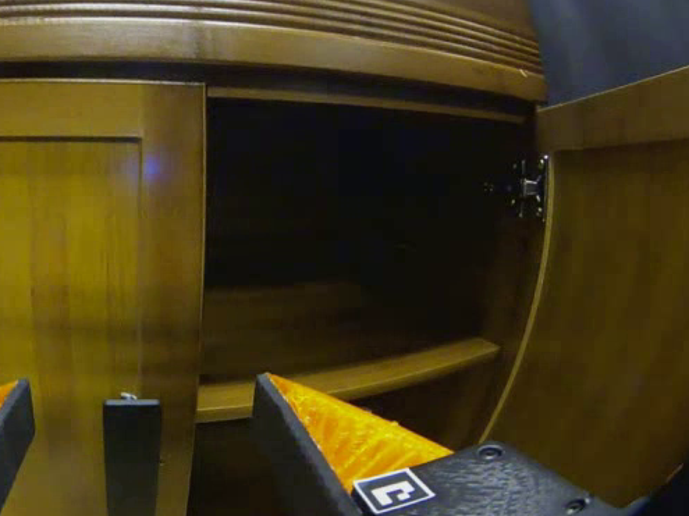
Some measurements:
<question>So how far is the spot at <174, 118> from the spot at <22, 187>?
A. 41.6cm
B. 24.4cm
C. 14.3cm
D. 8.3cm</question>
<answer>D</answer>
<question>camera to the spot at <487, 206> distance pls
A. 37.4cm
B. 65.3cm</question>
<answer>A</answer>
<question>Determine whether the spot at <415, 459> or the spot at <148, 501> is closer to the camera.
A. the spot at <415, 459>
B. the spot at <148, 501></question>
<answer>A</answer>
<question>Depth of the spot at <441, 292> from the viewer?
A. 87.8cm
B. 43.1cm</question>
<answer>B</answer>
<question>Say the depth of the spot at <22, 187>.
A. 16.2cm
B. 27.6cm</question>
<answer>A</answer>
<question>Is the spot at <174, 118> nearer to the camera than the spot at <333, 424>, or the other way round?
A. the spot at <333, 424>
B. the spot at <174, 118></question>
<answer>A</answer>
